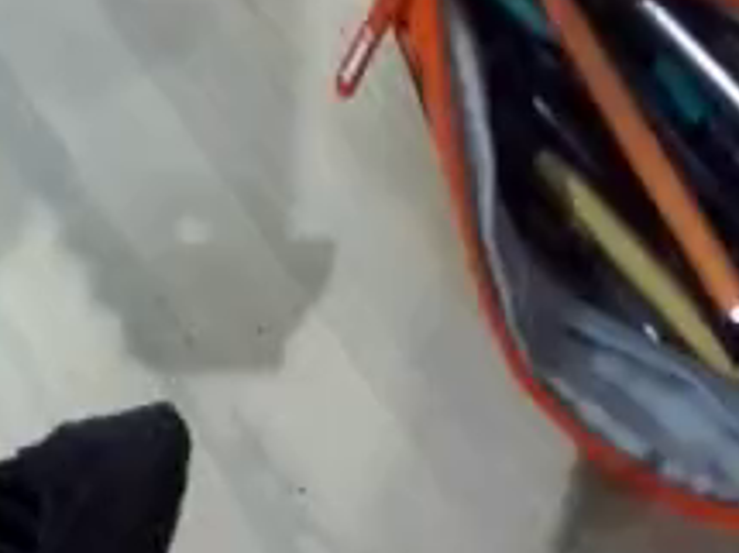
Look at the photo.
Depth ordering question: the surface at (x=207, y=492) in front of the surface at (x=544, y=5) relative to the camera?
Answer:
no
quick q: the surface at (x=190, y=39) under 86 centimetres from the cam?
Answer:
yes
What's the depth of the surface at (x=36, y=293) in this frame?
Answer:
49.3 centimetres
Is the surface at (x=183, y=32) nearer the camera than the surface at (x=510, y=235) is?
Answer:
no
